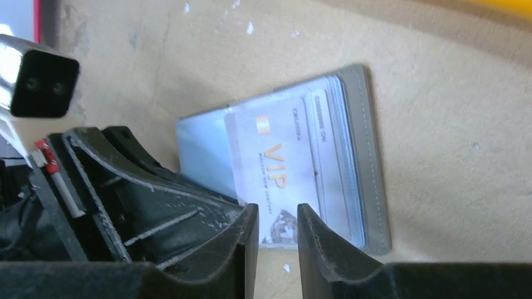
1. Relative to my fingertips, how far to the side is the card holder near (347, 181)?
Right by 3.7cm.
2. Sideways adjustment for the white card near (267, 130)?
Left by 0.7cm.
3. What depth would a depth sensor at the camera report for the white card near (267, 130)?
About 19.0cm.
